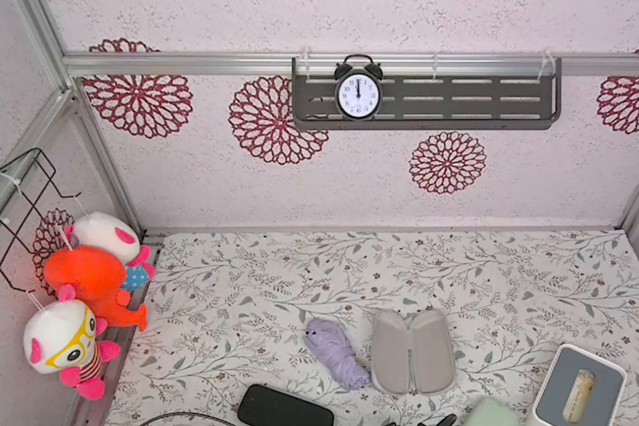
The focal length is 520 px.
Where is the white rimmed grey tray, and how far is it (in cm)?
(577, 399), 94.2 cm
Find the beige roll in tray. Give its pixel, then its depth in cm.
(574, 407), 92.9 cm
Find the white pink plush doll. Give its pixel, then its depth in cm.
(100, 231), 95.5 cm
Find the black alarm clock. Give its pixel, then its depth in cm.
(359, 94), 91.9 cm
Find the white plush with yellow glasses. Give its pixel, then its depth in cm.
(62, 336), 81.5 cm
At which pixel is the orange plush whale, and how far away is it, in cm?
(94, 276), 89.7 cm
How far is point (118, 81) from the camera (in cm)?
98.7
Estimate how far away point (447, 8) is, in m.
0.891
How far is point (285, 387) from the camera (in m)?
0.979
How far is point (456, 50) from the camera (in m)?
0.951
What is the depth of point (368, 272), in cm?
116.4
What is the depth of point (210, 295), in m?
1.119
